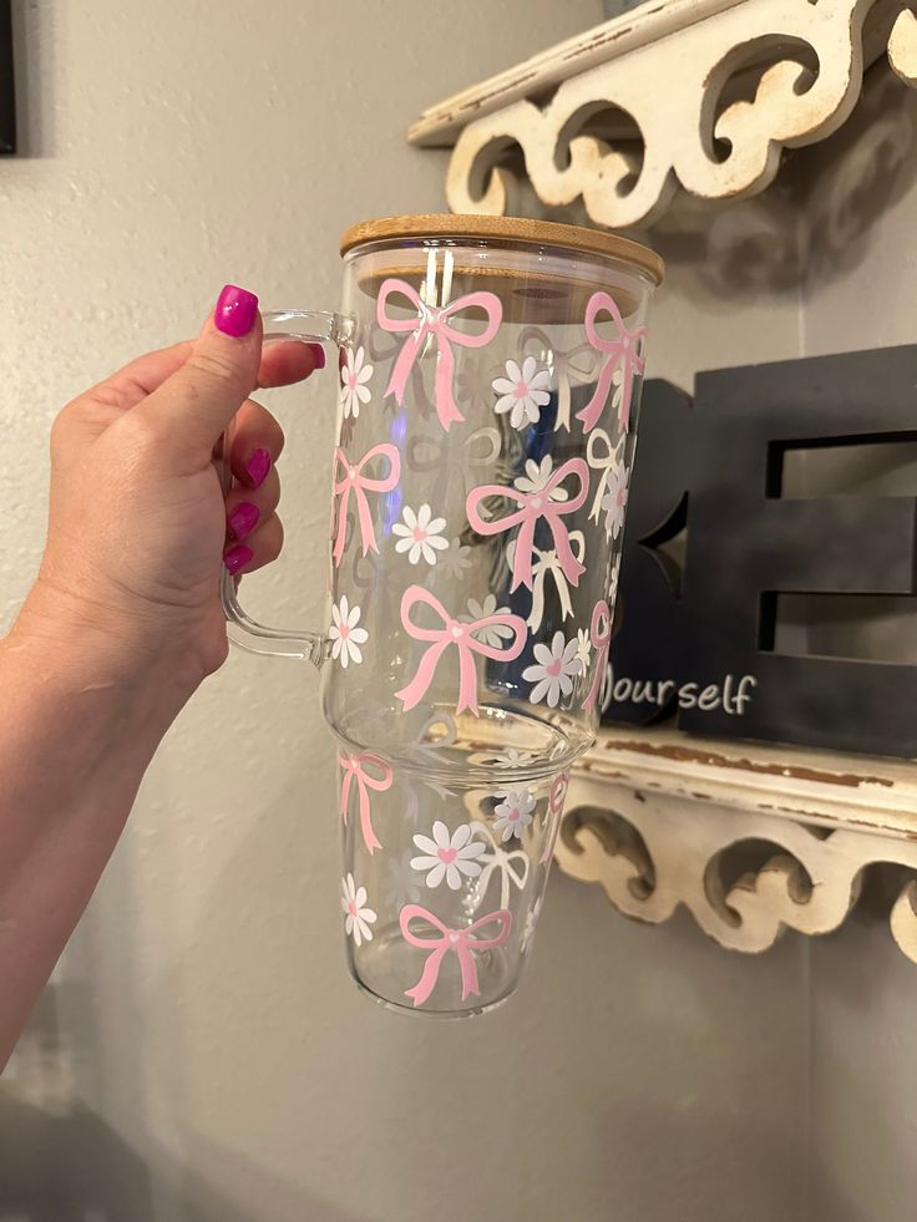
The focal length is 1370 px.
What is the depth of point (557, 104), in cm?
51.2
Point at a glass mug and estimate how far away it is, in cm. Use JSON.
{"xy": [466, 577], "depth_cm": 40.4}
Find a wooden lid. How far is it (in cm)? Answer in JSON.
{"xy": [510, 236], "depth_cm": 38.5}
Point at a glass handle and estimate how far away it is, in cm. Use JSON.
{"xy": [229, 592], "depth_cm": 44.1}
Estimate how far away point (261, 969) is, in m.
0.56
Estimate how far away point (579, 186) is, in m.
0.52
